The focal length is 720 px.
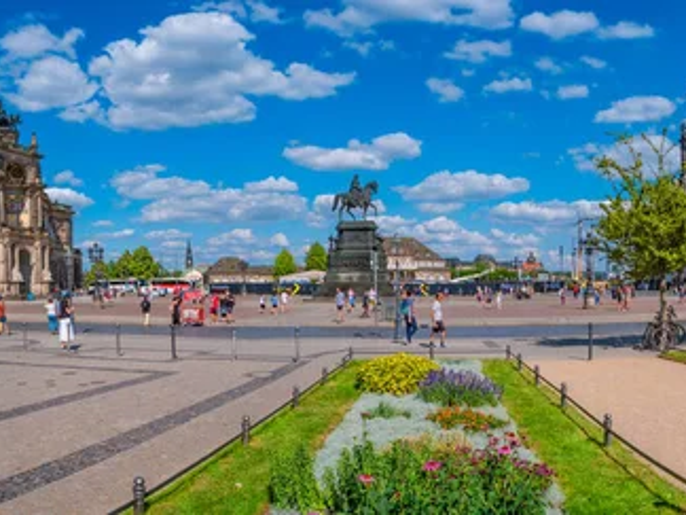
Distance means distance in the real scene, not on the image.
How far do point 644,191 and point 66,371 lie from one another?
1829cm

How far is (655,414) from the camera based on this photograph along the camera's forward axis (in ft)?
39.7

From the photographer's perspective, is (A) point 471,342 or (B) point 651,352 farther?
(A) point 471,342

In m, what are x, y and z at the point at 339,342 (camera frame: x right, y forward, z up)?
(-0.08, 26.30, -3.08)

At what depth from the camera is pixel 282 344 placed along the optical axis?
26.0 m

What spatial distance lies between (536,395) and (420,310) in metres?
34.7

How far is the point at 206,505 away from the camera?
7.52m

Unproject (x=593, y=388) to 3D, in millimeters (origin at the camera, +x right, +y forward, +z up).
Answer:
(5340, 14955, -2790)

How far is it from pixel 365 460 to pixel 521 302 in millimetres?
57908

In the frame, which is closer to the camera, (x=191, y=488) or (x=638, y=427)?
(x=191, y=488)

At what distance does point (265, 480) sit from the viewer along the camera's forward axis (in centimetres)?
836

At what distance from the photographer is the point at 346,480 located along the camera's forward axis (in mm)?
7028

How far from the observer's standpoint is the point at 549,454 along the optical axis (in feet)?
30.5

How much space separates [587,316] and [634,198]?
17.5 meters

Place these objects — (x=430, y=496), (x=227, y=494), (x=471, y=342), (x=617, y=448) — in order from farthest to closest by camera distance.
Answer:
1. (x=471, y=342)
2. (x=617, y=448)
3. (x=227, y=494)
4. (x=430, y=496)

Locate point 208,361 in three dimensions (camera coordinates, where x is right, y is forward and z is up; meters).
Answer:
(-3.84, 21.17, -3.00)

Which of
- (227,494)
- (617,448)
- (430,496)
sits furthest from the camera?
(617,448)

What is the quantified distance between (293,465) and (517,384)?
873 centimetres

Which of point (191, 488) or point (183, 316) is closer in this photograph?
point (191, 488)

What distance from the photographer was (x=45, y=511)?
7.68m

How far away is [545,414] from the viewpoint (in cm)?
1191

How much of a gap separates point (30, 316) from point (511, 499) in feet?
155

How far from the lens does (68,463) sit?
960cm
